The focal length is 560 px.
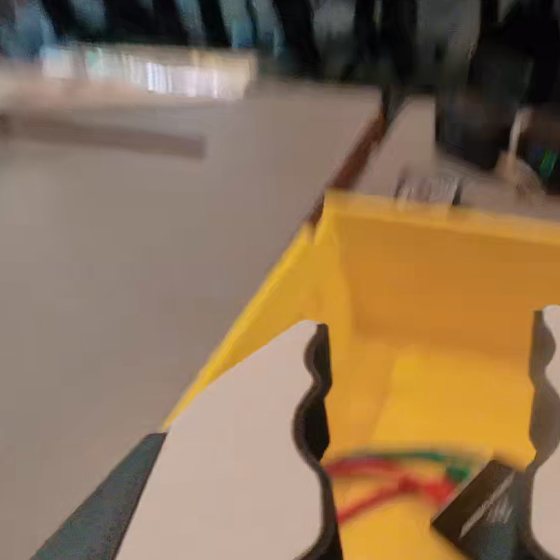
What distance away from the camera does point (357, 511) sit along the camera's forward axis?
11.75 inches

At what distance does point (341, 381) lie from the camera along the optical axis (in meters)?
0.38

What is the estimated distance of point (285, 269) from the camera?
321mm

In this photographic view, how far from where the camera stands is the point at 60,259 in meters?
0.54

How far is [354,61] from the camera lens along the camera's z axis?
240.9 centimetres

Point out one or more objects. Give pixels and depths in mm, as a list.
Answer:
- open yellow bin (494, 267): 331 mm
- small black box (487, 515): 221 mm
